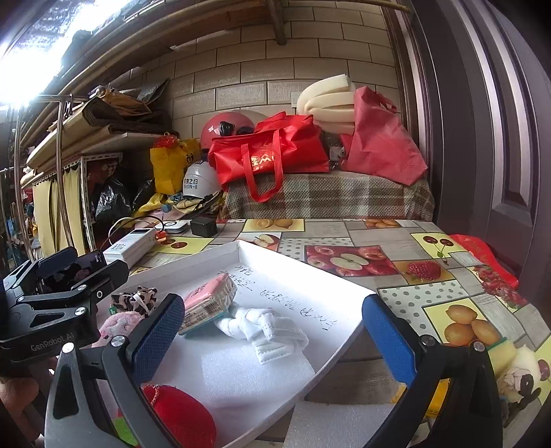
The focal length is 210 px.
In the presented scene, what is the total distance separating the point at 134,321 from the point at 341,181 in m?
0.647

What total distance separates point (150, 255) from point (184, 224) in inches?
6.51

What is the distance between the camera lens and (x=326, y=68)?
2.593ft

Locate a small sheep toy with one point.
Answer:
(520,375)

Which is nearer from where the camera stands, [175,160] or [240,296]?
[240,296]

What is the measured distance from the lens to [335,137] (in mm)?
759

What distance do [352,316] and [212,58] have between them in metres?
1.295

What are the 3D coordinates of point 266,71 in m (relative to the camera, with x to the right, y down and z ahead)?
(-0.032, -0.813, 0.840)

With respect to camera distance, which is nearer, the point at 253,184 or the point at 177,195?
the point at 253,184

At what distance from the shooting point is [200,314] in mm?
186

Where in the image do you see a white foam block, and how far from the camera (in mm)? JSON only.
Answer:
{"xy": [251, 375], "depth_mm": 152}

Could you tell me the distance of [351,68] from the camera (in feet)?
2.512

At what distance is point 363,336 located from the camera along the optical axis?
0.656ft

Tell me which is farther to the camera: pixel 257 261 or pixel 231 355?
pixel 257 261

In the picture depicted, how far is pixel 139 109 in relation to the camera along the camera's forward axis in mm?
764

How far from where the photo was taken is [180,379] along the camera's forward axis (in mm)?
147

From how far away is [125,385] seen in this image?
0.041 metres

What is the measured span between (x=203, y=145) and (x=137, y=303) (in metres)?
0.768

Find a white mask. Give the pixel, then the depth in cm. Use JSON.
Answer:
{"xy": [265, 327], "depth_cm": 15.4}

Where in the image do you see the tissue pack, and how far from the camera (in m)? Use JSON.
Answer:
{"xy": [208, 303], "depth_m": 0.182}

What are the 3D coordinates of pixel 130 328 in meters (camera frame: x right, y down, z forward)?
(-0.136, 0.090, 0.155)
